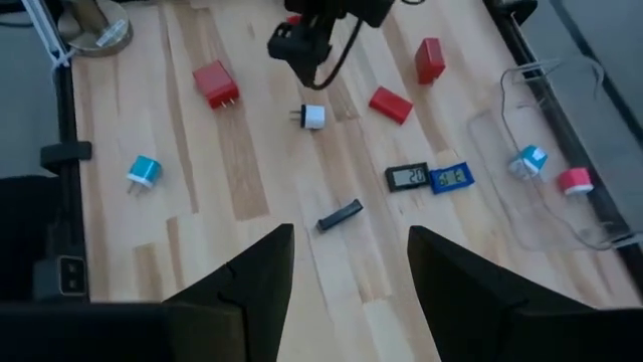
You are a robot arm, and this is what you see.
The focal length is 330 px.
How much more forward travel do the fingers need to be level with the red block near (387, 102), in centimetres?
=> 42.7 centimetres
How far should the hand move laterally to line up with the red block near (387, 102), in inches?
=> 3.5 inches to the right
